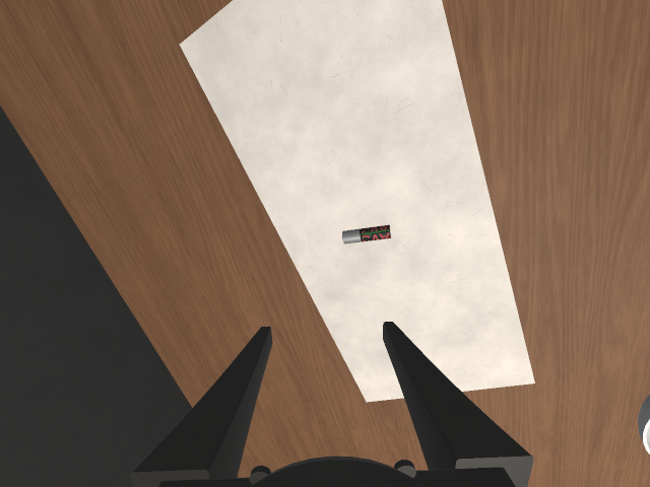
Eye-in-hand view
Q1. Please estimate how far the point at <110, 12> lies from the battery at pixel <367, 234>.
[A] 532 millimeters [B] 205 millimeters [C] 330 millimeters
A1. C

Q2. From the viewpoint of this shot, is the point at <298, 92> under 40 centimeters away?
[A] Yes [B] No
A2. A

